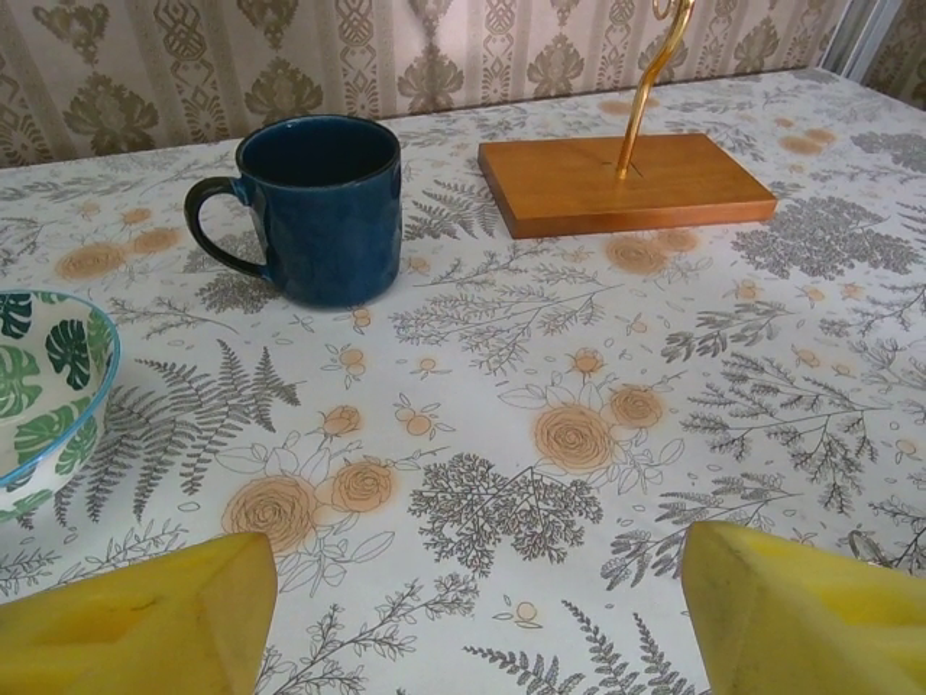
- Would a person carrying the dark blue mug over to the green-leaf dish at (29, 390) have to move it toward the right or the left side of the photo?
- left
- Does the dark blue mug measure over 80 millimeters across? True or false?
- true
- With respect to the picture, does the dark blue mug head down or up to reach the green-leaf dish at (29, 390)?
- down
